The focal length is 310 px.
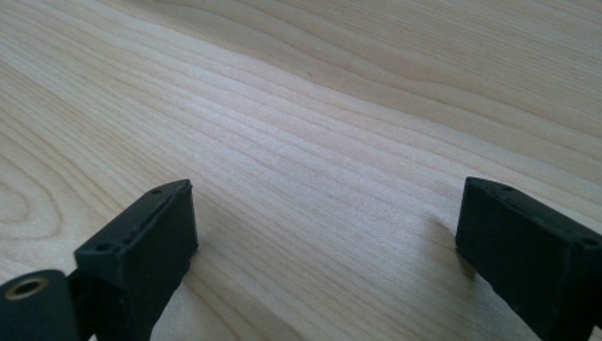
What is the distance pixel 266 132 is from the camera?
0.120m

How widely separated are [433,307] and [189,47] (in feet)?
0.469

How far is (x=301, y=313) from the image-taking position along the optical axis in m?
0.090

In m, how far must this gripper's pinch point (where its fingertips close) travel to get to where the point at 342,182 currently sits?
0.008

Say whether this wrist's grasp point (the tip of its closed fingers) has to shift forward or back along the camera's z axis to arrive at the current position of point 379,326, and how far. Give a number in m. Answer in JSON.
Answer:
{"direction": "back", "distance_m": 0.023}

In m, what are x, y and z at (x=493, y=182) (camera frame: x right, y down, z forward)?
(0.051, 0.003, 0.081)

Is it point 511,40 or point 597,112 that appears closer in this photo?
point 597,112

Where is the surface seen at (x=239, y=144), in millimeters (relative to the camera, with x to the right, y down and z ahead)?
(-23, -10, 118)

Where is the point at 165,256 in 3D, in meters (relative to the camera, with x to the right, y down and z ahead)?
(-0.031, 0.020, 0.070)

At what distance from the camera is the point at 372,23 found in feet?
0.495

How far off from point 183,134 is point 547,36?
17.4 centimetres

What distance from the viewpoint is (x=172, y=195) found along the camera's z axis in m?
0.076

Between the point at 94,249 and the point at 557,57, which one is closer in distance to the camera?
the point at 94,249

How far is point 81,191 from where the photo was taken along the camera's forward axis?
0.355 ft

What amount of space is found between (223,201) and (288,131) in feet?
0.120

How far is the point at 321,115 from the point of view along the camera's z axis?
0.124 metres

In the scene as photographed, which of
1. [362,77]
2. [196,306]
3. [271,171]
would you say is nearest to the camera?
[196,306]

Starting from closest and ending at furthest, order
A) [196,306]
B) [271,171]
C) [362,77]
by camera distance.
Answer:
[196,306], [271,171], [362,77]

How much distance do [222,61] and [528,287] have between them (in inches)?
5.26

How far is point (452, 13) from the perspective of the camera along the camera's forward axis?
15.5 cm

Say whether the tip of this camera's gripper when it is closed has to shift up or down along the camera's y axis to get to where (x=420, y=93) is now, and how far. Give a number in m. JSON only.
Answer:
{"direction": "up", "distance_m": 0.041}

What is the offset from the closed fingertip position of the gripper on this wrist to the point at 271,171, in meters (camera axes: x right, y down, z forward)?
(-0.019, -0.008, 0.000)

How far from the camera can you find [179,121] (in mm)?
123

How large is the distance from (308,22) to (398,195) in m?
0.097

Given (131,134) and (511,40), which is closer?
(131,134)

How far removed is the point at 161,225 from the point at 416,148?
9.2 centimetres

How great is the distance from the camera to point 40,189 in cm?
10.8
